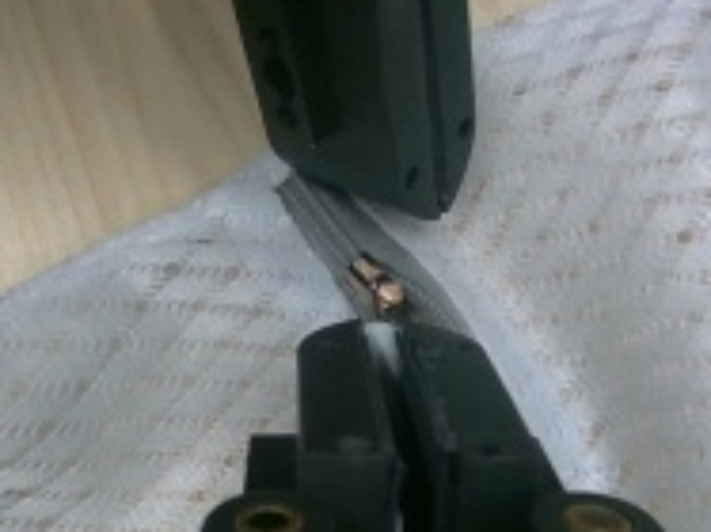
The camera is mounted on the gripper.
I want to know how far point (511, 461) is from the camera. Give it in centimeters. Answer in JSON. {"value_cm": 6.3}
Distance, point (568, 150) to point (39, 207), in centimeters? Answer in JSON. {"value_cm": 8.1}
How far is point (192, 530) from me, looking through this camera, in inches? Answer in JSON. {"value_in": 4.3}
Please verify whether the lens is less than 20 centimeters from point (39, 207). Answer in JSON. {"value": true}
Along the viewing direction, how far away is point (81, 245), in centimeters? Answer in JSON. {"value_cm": 12.5}
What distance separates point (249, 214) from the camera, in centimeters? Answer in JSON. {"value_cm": 12.4}
